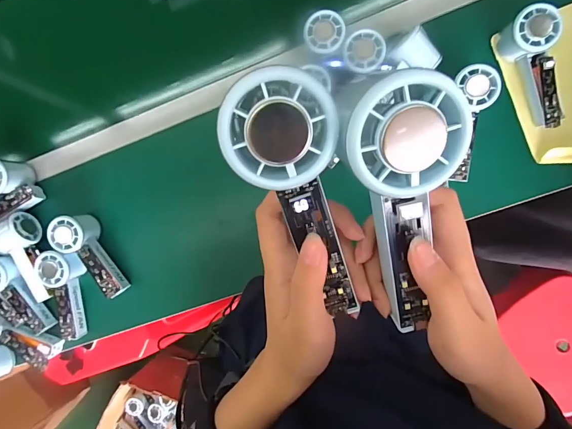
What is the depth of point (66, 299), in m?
0.564
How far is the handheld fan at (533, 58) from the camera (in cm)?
47.5
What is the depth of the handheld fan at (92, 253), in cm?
57.6
